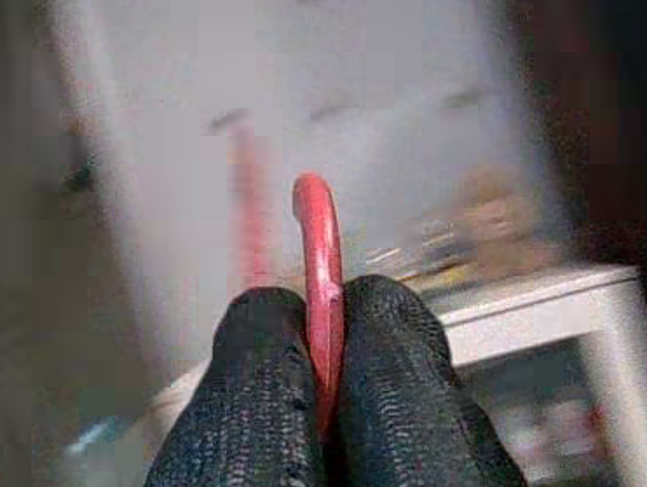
Input: Tell me if the surface at (480, 449) is farther away than the hook near (318, 238). Reply YES or NO.
Output: NO
Input: Find which of the surface at (377, 381) and the surface at (640, 461) lies farther from the camera.
Output: the surface at (640, 461)
Input: Which one is closer up, the surface at (321, 234) or the surface at (443, 377)?
Output: the surface at (443, 377)
Input: Give me the range from the camera to the surface at (253, 426).
Output: 63 millimetres
Input: How much is the distance from the hook near (318, 238) to the surface at (443, 377)?
Output: 29 millimetres
Input: Depth to the surface at (340, 339), please.
Output: 83 millimetres
